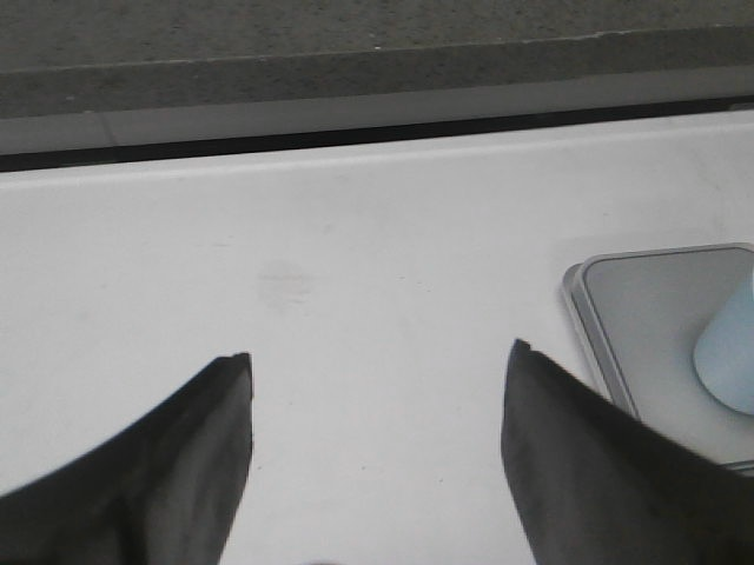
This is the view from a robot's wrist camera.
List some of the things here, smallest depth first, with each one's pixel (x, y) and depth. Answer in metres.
- light blue cup: [723, 353]; 0.315 m
- gray metal tray: [639, 318]; 0.367 m

